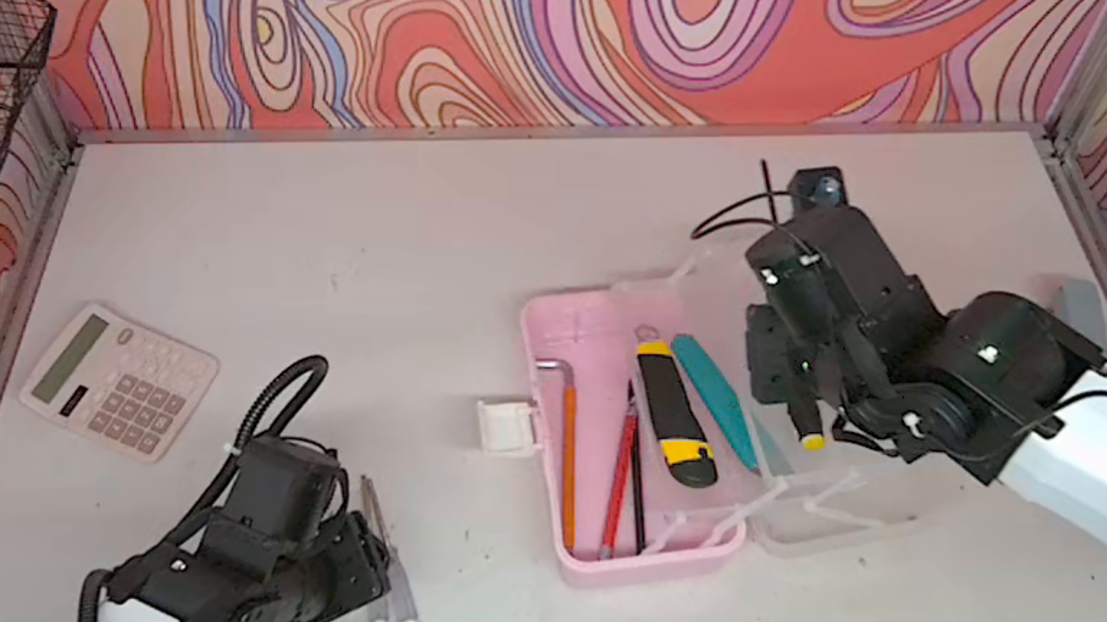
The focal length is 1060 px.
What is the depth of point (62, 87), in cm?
121.9
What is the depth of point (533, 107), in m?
1.262
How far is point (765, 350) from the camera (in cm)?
67.5
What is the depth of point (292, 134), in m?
1.279
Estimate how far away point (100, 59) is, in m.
1.198
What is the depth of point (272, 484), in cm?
66.2
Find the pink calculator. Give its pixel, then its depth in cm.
(113, 376), 99.9 cm
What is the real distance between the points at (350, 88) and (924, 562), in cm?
78.1
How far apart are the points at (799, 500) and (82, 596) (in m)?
0.527
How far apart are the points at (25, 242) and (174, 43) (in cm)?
28.2
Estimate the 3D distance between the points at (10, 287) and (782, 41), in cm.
89.8
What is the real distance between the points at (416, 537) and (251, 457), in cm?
30.0
